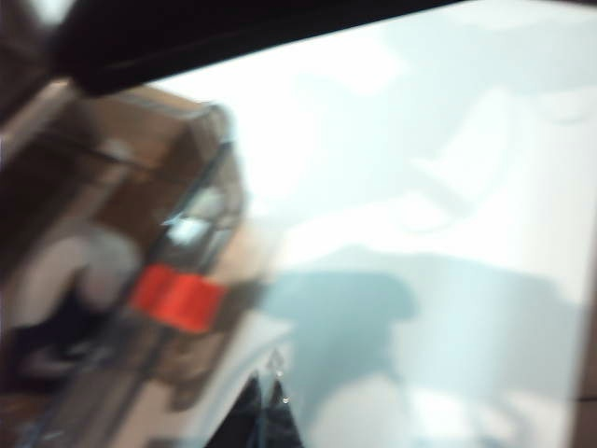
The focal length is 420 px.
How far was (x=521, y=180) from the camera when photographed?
0.30 metres

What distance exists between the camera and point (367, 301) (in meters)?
0.26

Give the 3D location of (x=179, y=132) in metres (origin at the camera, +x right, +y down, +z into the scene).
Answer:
(-0.064, -0.047, 0.214)

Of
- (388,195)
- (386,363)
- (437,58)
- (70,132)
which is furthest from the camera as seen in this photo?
(437,58)

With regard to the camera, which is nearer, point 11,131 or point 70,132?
point 11,131

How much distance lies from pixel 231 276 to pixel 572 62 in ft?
1.12

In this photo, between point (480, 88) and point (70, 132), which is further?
point (480, 88)

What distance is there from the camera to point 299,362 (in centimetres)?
23.9

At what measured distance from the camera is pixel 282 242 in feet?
0.93

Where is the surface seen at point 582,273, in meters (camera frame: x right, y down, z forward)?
(0.169, 0.030, 0.260)

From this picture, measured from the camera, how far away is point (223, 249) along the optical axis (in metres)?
0.28

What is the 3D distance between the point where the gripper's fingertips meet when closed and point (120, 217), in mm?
135

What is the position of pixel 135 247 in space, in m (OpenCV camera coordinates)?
(-0.086, 0.011, 0.214)

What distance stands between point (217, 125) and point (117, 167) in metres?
0.06

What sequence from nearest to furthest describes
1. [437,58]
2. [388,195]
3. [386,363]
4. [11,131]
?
1. [11,131]
2. [386,363]
3. [388,195]
4. [437,58]

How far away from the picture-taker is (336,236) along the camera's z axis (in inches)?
11.12

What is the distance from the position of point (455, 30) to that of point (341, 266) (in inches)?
10.69

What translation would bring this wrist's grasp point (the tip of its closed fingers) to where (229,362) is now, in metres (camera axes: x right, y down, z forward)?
(-0.034, 0.040, 0.146)

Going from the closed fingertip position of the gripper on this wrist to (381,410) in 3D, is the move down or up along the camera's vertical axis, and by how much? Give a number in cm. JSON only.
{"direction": "down", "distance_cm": 5.9}

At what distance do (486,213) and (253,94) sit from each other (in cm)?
21.0

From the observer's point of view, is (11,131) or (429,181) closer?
(11,131)

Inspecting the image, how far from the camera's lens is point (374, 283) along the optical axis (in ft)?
0.86

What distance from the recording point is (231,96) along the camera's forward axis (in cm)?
36.2

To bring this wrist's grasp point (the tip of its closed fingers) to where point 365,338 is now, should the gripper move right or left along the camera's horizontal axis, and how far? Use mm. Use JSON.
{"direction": "right", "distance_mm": 43}

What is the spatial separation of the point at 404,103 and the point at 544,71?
126 mm

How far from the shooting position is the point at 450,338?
0.24 m

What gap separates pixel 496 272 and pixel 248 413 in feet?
0.73
